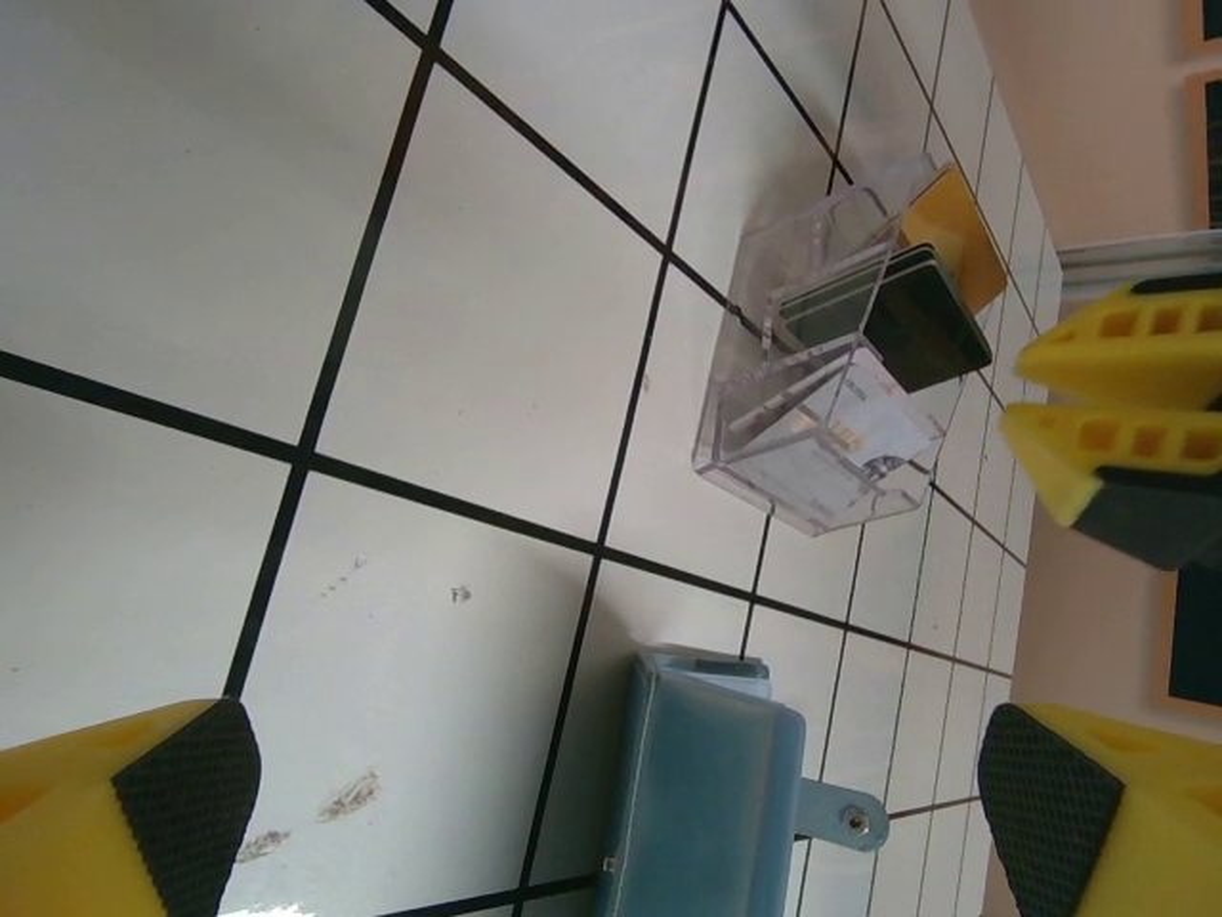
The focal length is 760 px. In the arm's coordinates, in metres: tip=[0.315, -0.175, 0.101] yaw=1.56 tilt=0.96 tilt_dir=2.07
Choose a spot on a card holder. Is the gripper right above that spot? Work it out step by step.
Card holder: at (707, 784)
Spot straight below the gripper: (260, 616)
Offset right in the image ≈ 0.115 m
Offset up in the image ≈ -0.068 m
Image right, in the arm's axes = (cos(yaw), sin(yaw)) = (cos(1.56), sin(1.56)) = (0.011, 1.000)
Image up, in the arm's axes = (-sin(yaw), cos(yaw)) = (-1.000, 0.011)
Move = offset right × image right + offset up × image up = 0.115 × (0.011, 1.000) + (-0.068) × (-1.000, 0.011) = (0.069, 0.114) m
New position = tip + move = (0.315, -0.175) + (0.069, 0.114) = (0.384, -0.061) m
Distance to move = √(0.069² + 0.114²) = 0.133 m
Lined up (within 0.02 m)? 0.133 ≥ 0.02, so no
